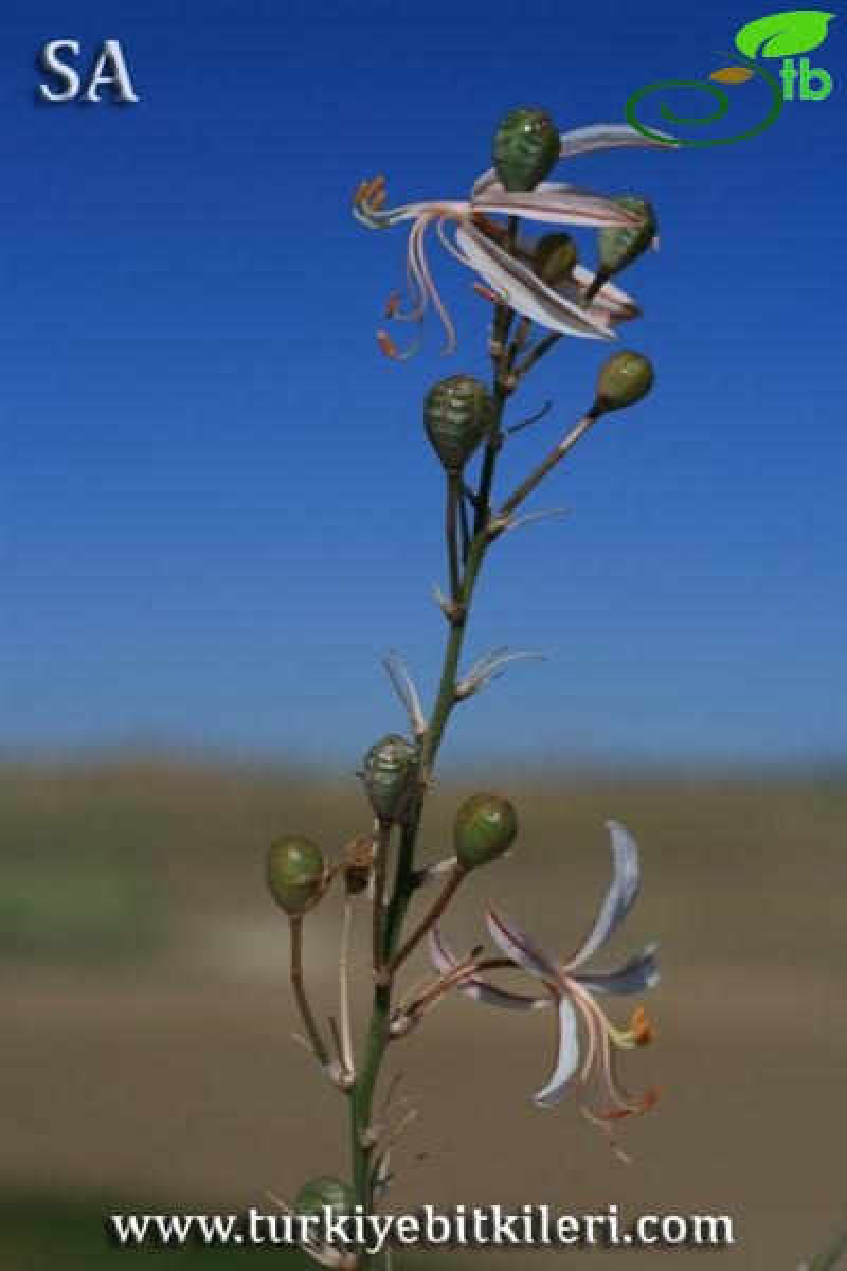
(1) How far would I have to move to get from the green seed capsule at (458, 418) to the curved white petal at (589, 145) in a straight line (inches)? Just the number.
Solution: 1.6
(2) For this image, determine the depth of the green seed capsule at (458, 418). (Unit: inches) Just the number.
Solution: 12.9
(3) Please give distance of the plant stem branch at (301, 992) from the unripe fruit capsule at (526, 149). (Unit: inches) Just the number.
Solution: 3.8
(4) is the green stem at (426, 772) closer than 6.4 inches to the camera
Solution: nope
